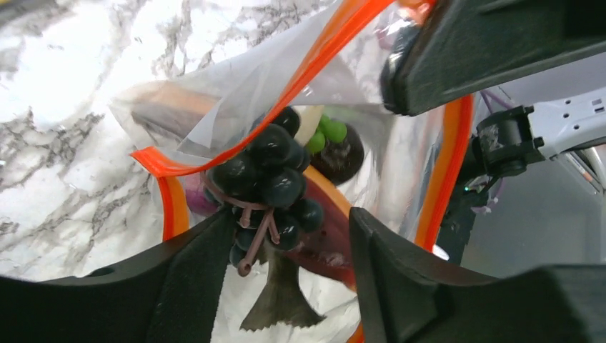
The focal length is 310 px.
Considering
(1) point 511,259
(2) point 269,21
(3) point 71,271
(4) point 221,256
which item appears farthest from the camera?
(1) point 511,259

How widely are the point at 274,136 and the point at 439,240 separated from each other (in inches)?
16.76

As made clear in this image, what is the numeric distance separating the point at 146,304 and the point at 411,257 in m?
0.067

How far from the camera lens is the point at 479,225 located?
0.530 m

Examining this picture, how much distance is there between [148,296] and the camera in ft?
0.221

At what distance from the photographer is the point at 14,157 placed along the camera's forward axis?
27.3cm

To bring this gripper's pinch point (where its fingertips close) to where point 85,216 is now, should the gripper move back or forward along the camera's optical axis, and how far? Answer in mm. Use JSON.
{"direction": "forward", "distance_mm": 135}

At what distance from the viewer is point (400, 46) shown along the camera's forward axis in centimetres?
9.3

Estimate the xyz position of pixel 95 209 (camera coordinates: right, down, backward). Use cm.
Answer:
(-19.8, 3.2, -28.9)

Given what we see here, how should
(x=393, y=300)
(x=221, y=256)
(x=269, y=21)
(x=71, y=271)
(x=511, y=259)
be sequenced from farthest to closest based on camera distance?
(x=511, y=259)
(x=269, y=21)
(x=71, y=271)
(x=221, y=256)
(x=393, y=300)

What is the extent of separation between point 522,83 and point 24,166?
85.8 centimetres

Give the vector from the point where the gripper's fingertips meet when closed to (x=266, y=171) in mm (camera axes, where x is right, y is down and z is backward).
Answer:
(-10, -20, 16)

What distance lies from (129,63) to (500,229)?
62.7cm

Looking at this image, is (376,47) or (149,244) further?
(149,244)

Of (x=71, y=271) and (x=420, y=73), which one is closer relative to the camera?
(x=420, y=73)

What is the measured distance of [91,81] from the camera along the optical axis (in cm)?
31.8

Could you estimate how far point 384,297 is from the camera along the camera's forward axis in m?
0.090

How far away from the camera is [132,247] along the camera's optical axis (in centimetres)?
29.4

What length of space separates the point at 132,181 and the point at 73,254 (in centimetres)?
8.0

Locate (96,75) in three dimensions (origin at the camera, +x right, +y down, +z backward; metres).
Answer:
(-0.220, -0.105, -0.323)

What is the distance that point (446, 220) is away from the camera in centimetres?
49.3

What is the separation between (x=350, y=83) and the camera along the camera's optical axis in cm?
9.7

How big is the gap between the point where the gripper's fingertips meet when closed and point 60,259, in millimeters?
244

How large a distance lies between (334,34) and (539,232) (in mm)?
708

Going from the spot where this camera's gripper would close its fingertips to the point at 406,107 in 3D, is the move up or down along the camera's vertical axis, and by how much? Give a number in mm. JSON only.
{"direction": "up", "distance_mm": 39}

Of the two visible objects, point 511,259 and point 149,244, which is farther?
point 511,259

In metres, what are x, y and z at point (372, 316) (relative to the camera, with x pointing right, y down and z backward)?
(0.023, 0.048, -0.105)
